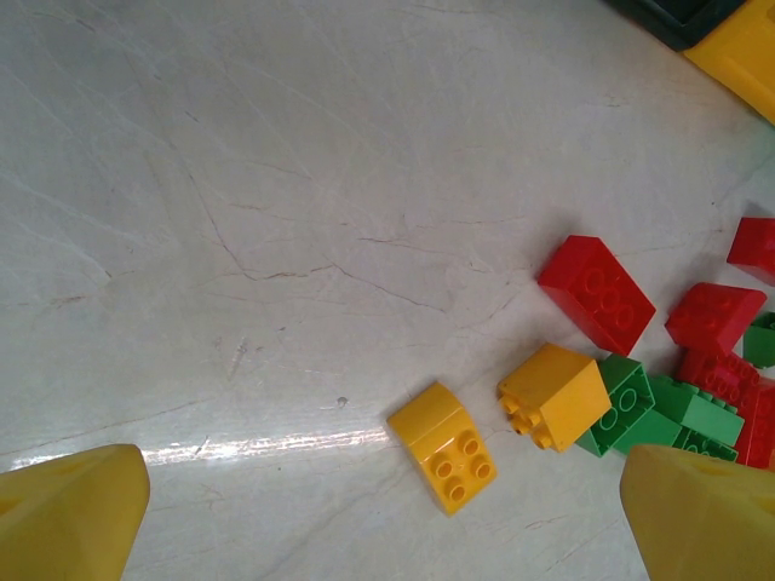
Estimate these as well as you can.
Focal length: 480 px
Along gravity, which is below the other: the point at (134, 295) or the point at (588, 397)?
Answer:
point at (134, 295)
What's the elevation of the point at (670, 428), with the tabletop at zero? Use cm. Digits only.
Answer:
2.9
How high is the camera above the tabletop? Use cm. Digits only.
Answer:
18.6
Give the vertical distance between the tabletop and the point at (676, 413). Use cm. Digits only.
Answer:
2.7
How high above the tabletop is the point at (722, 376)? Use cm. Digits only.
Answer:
1.9
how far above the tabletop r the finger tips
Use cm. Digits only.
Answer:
11.0
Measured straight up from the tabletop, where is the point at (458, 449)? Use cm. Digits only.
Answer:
2.0
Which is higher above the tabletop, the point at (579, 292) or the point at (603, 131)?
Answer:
point at (579, 292)
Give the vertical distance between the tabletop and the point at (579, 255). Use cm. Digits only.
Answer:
1.8
